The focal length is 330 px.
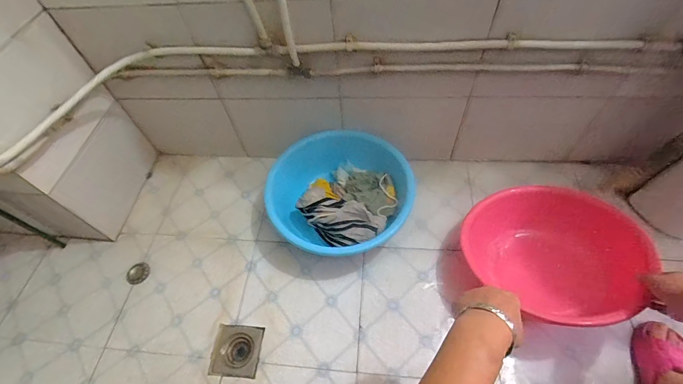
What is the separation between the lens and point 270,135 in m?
1.020

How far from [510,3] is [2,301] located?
1395 mm

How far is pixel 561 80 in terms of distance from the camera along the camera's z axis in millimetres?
747

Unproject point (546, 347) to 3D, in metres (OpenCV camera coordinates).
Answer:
(0.443, 0.336, 0.703)

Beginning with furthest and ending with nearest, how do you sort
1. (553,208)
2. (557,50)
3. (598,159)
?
(598,159)
(553,208)
(557,50)

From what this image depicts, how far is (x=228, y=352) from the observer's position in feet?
2.449

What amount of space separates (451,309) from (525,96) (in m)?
0.548

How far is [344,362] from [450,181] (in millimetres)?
570

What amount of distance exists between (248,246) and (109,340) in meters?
0.374

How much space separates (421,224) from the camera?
0.885 metres

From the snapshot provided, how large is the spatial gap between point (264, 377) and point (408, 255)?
1.446 ft

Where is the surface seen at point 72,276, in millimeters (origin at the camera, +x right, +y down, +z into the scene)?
(-711, 224, 863)

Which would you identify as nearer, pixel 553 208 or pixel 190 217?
pixel 553 208

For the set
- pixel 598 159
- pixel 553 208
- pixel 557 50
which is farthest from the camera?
pixel 598 159

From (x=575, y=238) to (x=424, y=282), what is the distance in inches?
15.20

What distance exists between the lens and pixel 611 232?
2.556 feet

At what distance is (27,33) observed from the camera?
27.37 inches

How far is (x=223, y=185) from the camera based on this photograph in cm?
100.4

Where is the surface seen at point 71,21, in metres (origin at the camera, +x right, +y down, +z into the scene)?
(-0.596, -0.377, 0.719)

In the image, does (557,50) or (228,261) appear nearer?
(557,50)

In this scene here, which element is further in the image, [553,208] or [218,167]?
[218,167]

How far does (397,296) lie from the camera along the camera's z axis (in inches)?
31.24

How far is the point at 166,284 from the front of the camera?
2.748 feet
